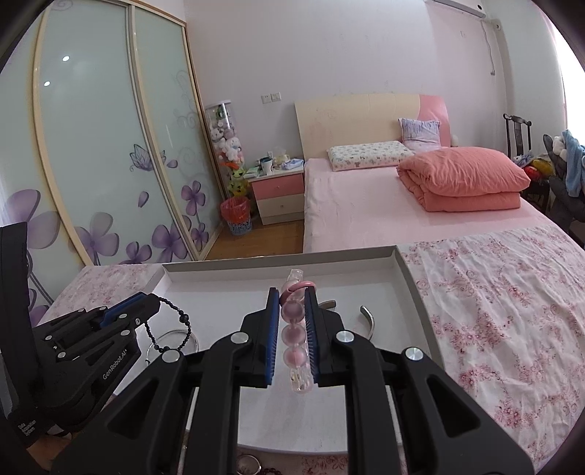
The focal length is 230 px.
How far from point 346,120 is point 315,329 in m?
2.05

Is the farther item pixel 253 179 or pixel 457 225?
pixel 253 179

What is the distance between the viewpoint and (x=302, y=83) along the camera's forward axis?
5.524 ft

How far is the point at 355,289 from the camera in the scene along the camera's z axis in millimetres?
242

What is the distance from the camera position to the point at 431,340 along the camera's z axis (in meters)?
0.14

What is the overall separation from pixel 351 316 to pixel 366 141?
1.97 metres

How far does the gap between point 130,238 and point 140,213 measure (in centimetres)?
17.9

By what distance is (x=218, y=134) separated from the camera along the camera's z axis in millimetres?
1771

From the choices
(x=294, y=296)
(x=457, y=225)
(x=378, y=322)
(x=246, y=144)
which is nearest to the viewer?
(x=294, y=296)

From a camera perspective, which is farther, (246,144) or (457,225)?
(246,144)

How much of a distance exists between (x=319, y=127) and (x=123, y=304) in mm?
1999

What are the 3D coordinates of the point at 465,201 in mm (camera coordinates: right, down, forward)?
(816, -169, 821)

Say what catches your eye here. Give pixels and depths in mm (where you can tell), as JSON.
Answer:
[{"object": "tray", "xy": [409, 284], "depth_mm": 201}, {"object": "cuff bangle", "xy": [370, 317]}, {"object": "pink bead bracelet", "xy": [294, 334]}]

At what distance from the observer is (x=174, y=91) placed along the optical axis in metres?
1.38

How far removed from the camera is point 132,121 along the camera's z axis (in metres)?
1.01

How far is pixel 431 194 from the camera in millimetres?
898

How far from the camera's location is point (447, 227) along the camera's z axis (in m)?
0.80

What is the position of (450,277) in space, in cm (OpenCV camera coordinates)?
(19.2, 4.8, 22.2)
